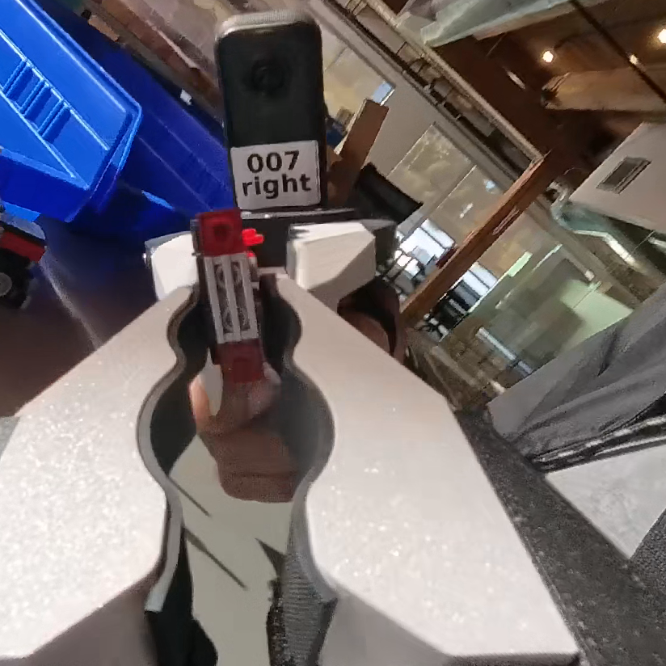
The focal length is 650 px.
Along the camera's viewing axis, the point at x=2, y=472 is 0.079 metres out.
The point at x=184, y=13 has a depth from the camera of 1.679 metres.
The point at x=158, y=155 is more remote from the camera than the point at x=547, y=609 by 0.584 metres.
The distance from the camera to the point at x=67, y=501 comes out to 0.076 metres.
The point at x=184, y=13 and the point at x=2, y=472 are 1.845 metres apart.
